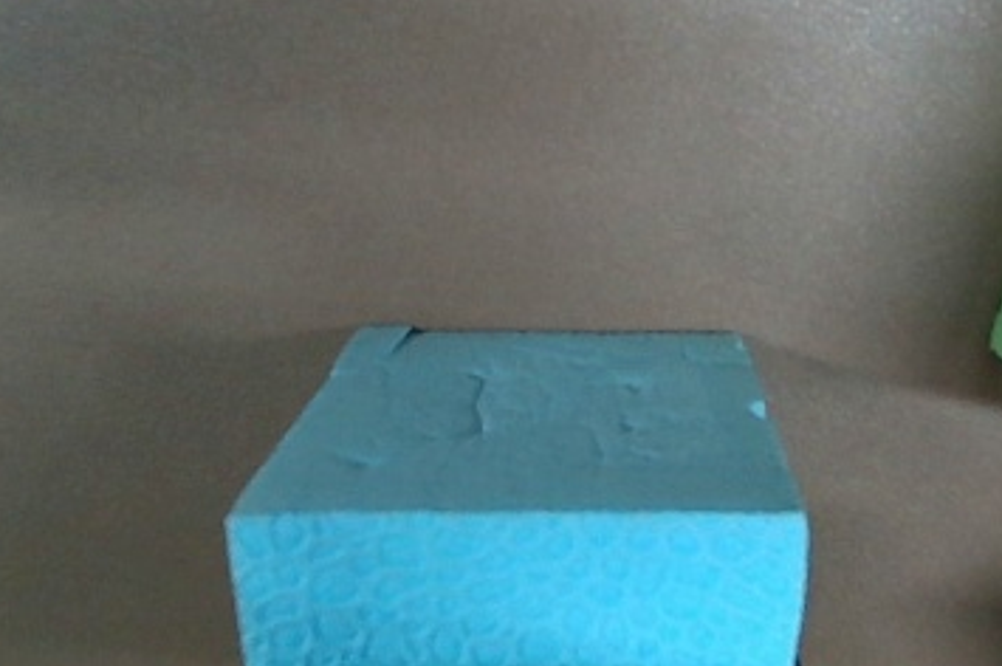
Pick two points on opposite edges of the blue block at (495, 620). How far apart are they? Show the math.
Actual size ≈ 5.8 cm
Edges: (241, 620), (800, 620)
Size in pixels = 800 − 241 = 559 px
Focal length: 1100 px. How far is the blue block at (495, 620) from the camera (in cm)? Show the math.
Depth = focal length × actual size / size in pixels = 1100 × 5.8 / 559 = 11.4 cm
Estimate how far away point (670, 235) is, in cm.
16.4
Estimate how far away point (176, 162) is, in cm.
15.9
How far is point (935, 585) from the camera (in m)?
0.178
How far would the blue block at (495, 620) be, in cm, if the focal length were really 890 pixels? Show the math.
Depth = focal length × actual size / size in pixels = 890 × 5.8 / 559 = 9.2 cm
